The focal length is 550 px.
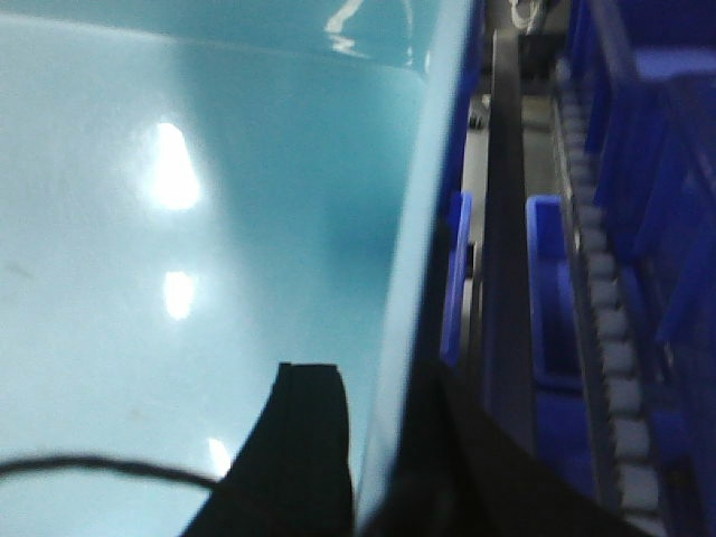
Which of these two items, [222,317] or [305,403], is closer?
[305,403]

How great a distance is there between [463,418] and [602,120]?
0.599 metres

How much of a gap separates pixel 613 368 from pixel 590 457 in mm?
77

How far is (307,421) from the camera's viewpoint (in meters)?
0.088

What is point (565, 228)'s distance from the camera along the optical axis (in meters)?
0.607

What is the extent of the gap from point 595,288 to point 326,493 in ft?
1.629

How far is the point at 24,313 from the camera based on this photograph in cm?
20.8

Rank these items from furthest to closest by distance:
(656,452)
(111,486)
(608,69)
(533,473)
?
(608,69) > (656,452) > (111,486) > (533,473)

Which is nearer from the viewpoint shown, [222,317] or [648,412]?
[222,317]

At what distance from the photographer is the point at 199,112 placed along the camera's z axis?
0.232 meters

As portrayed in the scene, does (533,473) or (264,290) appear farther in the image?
(264,290)

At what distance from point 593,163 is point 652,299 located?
0.688 feet

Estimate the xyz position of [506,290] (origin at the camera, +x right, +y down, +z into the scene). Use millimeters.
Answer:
(125, 33, 471)

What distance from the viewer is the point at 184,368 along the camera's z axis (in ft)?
0.650

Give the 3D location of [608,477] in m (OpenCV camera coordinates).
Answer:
(0.175, 0.159, 0.395)

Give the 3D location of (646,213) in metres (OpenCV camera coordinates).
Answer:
(0.248, -0.033, 0.486)

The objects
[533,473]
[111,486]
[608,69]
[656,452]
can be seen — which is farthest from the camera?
[608,69]

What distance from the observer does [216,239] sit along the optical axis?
8.59 inches

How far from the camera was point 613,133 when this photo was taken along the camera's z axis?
1.629 ft

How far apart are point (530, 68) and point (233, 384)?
2.380 feet

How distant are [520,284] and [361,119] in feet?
0.939

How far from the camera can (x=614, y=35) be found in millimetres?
501

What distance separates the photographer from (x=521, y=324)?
1.465 feet
